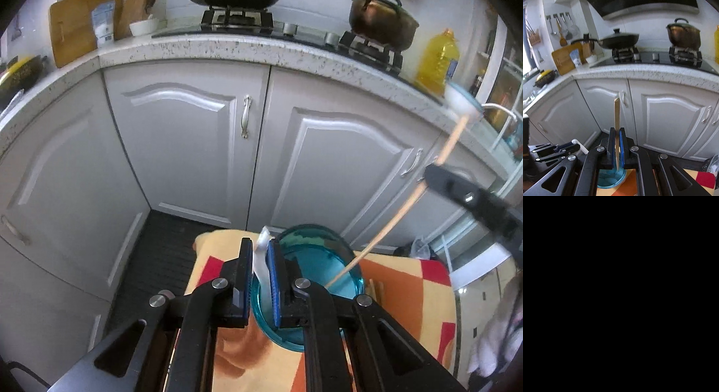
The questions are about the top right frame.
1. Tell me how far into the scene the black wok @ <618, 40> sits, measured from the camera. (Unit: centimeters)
Roughly 50.7 cm.
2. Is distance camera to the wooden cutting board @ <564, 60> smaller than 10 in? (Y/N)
N
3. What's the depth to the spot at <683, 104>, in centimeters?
Close to 34.6 cm.
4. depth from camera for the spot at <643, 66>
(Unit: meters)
0.374 m, roughly.
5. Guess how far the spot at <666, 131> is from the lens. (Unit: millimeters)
About 489 mm.
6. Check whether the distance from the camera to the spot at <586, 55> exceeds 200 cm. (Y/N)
N
